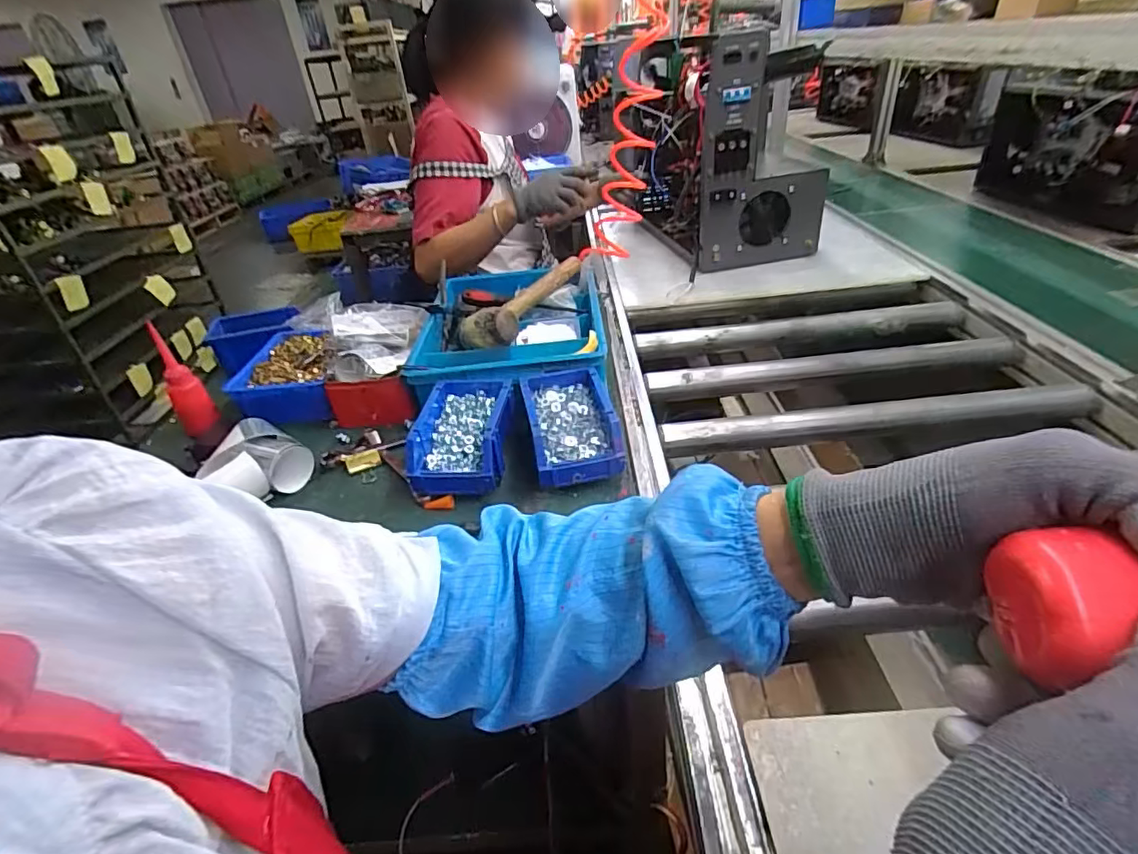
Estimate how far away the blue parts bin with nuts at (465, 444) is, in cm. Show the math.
Edge pixels: (459, 379), (459, 496)
Actual span: about 14.3 cm
Apparent span = 496 - 379 = 117 px
Focal length: about 560 px
Depth = focal length * actual span / apparent span = 560 * 14.3 / 117 = 68.4 cm
